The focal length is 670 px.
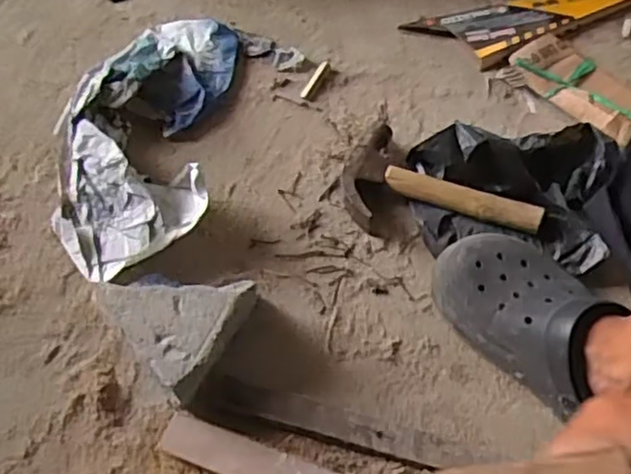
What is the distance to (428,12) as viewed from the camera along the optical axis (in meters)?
0.877

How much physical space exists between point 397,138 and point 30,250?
1.426ft

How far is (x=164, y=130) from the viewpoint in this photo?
0.796 meters

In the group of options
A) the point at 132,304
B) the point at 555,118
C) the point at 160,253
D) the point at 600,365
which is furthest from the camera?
the point at 555,118

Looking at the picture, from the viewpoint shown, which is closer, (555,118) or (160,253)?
(160,253)

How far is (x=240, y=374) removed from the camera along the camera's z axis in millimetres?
643

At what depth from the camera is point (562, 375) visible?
1.881 ft

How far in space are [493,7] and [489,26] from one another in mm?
46

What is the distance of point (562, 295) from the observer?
606 millimetres

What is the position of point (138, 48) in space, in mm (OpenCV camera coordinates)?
(-219, -233, 827)

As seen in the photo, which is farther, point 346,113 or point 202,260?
point 346,113

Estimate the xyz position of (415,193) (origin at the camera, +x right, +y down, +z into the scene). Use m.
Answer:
(0.108, -0.047, 0.723)

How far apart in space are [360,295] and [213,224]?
0.584ft

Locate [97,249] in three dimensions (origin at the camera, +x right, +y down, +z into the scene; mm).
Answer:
(-236, 14, 723)

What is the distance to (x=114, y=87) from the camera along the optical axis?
783 millimetres

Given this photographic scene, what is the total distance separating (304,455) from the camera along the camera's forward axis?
607 mm

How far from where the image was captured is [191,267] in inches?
27.74

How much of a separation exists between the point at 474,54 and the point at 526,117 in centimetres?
10.9

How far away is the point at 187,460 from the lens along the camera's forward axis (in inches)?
23.95

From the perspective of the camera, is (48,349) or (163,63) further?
(163,63)

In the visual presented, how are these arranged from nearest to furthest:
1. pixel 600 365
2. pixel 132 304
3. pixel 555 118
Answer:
pixel 600 365 → pixel 132 304 → pixel 555 118

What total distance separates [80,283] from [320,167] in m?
0.292

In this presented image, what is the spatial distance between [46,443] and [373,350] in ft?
1.063
